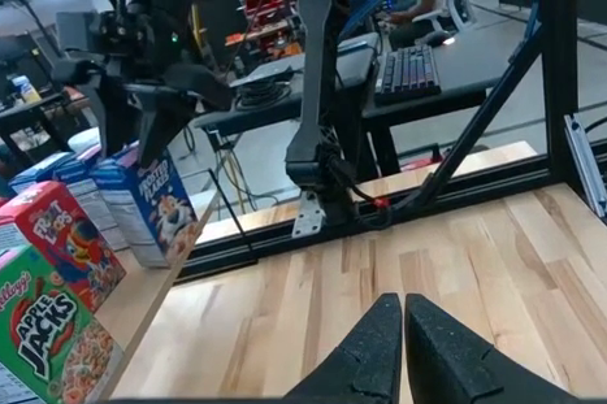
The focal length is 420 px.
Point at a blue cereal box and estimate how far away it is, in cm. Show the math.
Position in the image: (142, 190)
Endpoints: (123, 151), (177, 259)
Apparent size = √((177 - 123)² + (259 - 151)²) = 121 px
Actual size ≈ 13.2 cm
Depth = focal length × actual size / apparent size = 420 × 13.2 / 121 = 45.8 cm
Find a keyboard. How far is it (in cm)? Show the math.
Position in the image: (407, 78)
Endpoints: (378, 79), (434, 68)
Apparent size = √((434 - 378)² + (79 - 68)²) = 57 px
Actual size ≈ 14.6 cm
Depth = focal length × actual size / apparent size = 420 × 14.6 / 57 = 107.6 cm
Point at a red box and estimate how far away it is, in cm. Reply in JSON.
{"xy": [40, 220], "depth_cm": 39.1}
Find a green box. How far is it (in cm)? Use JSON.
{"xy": [31, 352], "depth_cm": 27.8}
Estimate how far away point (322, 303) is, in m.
0.576
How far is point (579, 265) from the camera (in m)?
0.501
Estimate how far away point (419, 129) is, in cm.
261.8
